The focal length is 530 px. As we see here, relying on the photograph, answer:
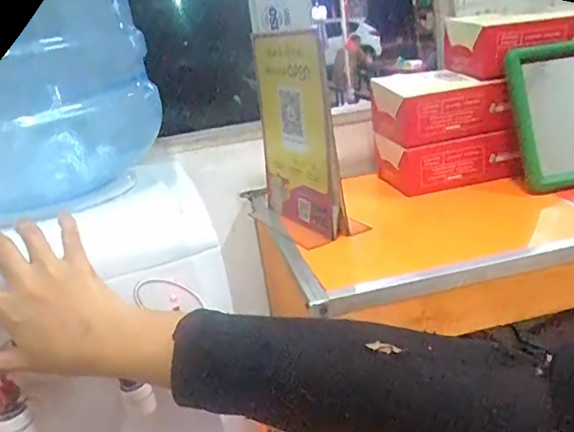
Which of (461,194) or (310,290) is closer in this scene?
(310,290)

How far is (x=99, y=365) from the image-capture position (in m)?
0.39

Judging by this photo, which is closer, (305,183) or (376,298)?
(376,298)

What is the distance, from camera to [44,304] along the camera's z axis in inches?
15.41

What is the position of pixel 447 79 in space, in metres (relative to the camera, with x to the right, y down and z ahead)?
(0.184, -0.157, 0.612)

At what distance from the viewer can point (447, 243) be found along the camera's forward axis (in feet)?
2.40

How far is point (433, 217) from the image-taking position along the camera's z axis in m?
0.69

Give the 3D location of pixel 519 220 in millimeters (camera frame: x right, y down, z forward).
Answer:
(290, 6, 662)

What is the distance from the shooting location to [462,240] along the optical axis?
0.73m

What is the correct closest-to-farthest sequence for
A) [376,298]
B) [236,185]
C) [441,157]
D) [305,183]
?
1. [376,298]
2. [305,183]
3. [441,157]
4. [236,185]

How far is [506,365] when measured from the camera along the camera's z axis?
270 mm

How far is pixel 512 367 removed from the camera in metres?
0.27

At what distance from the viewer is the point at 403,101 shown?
585mm

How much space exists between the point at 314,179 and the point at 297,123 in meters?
0.06

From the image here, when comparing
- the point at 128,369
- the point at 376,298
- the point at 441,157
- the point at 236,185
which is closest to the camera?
the point at 128,369

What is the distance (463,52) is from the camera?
643mm

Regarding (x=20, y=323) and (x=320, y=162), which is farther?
(x=320, y=162)

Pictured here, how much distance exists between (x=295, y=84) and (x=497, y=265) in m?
0.25

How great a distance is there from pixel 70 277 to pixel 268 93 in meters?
0.29

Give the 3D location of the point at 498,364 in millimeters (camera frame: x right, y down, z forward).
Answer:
(108, 75, 271)

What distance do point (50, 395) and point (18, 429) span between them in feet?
0.14

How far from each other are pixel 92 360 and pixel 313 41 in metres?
0.32

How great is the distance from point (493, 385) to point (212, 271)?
26.6 centimetres
